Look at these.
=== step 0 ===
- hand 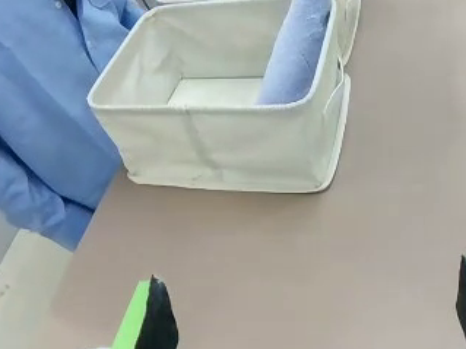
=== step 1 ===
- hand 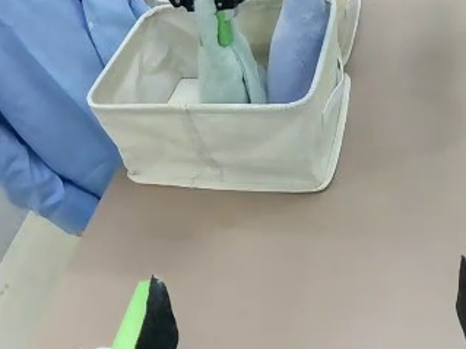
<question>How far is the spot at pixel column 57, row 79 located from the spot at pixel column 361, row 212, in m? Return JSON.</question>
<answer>{"estimate_m": 0.499}</answer>
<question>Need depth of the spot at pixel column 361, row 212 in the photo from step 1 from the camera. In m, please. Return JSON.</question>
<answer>{"estimate_m": 0.592}</answer>
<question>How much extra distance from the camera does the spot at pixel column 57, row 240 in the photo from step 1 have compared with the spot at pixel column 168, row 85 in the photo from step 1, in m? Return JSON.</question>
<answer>{"estimate_m": 1.145}</answer>
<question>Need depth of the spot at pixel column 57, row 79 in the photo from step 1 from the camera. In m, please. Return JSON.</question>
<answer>{"estimate_m": 0.784}</answer>
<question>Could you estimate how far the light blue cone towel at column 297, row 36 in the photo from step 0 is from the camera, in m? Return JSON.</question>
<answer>{"estimate_m": 0.614}</answer>
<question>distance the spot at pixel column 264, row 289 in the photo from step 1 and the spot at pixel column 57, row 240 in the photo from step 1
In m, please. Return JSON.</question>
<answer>{"estimate_m": 1.559}</answer>
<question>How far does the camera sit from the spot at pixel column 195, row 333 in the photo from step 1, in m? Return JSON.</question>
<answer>{"estimate_m": 0.547}</answer>
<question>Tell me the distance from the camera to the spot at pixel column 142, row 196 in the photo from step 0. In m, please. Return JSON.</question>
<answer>{"estimate_m": 0.693}</answer>
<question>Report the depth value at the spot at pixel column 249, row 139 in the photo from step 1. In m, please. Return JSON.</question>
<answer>{"estimate_m": 0.580}</answer>
